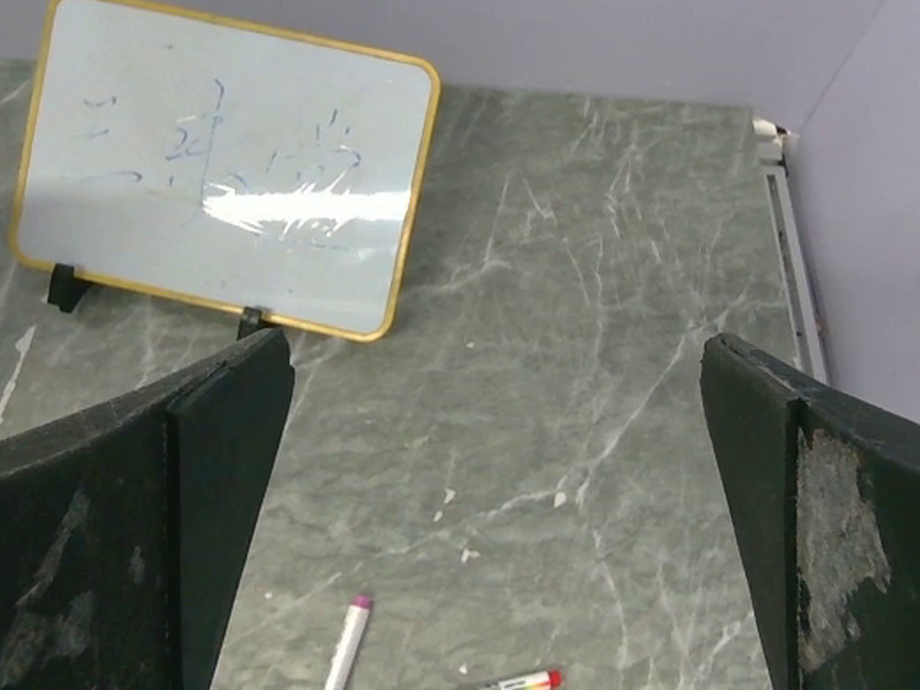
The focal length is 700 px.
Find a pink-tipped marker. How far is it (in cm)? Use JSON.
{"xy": [361, 606], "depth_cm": 44.0}
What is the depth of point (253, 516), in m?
0.126
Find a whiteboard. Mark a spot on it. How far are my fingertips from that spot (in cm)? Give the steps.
Where the fingertips would meet: pixel (507, 340), depth ≈ 14.9 cm
Whiteboard: pixel (228, 165), depth ≈ 51.2 cm
Ahead = object depth − fingertip depth = 51.2 − 14.9 = 36.3 cm
Right of the fingertips ≈ -21.4 cm
Down from the fingertips ≈ -8.8 cm
Total distance = √(ahead² + right² + down²) = √(36.3² + (-21.4)² + (-8.8)²) = 43.0 cm
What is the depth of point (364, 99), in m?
0.505
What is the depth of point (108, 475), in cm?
7.9
